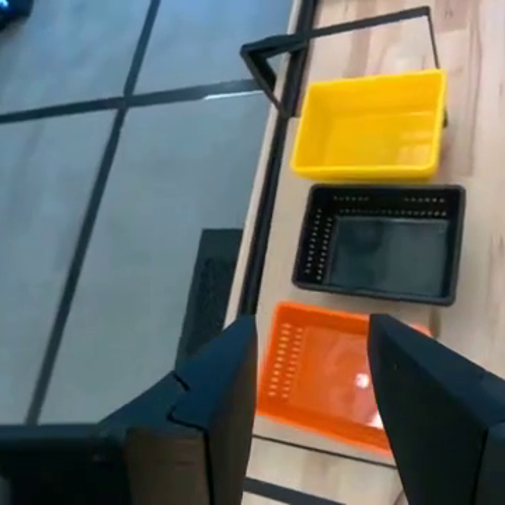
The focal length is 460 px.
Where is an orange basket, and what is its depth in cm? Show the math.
Position in the image: (316, 393)
Endpoints: (320, 433), (347, 313)
Size in the image = √((347 − 320)² + (433 − 313)²) = 123 px
True size ≈ 11.8 cm
Distance from the camera = focal length × true size ÷ size in the image = 460 × 11.8 ÷ 123 = 44.1 cm
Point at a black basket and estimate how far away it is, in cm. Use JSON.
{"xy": [379, 251], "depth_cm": 50.0}
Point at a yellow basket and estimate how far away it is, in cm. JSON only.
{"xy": [369, 135], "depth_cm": 54.8}
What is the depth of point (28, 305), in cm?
216.0
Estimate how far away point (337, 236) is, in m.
0.53
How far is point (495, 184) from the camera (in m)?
0.52
